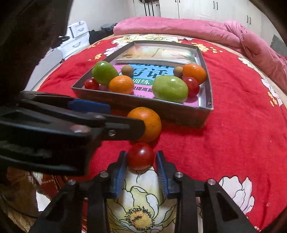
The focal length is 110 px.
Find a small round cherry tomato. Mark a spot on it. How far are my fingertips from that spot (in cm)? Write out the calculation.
Where the fingertips would meet: at (143, 155), depth ≈ 12.9 cm
Small round cherry tomato: at (141, 155), depth ≈ 10.8 cm
Forward = object depth - fingertip depth = 10.8 - 12.9 = -2.1 cm
Right of the fingertips ≈ -0.2 cm
Down from the fingertips ≈ -0.6 cm
Total distance = √(forward² + right² + down²) = √((-2.1)² + (-0.2)² + (-0.6)²) = 2.2 cm
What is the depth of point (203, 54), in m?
0.261
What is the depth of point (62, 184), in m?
0.109
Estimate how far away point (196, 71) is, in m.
0.147
